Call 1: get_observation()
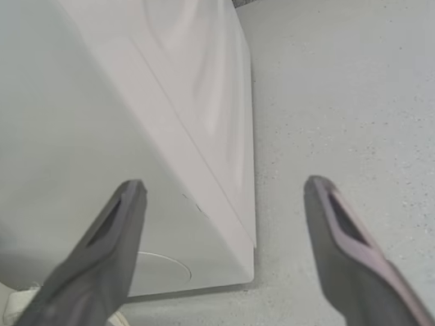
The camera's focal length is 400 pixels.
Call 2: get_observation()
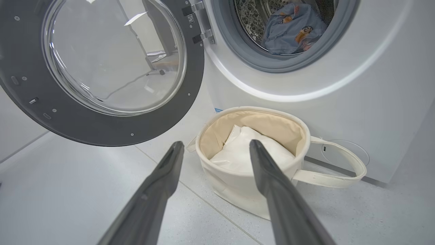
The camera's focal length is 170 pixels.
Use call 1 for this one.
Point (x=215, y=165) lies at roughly 39.1 cm from the camera.
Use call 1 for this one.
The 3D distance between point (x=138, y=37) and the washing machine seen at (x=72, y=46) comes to 7.4 cm.
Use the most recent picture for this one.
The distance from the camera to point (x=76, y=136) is 37.3 cm.
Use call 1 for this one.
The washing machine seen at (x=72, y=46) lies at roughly 21.3 cm from the camera.
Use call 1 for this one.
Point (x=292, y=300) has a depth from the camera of 44.8 cm.
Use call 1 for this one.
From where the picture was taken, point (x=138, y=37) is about 27.9 cm away.
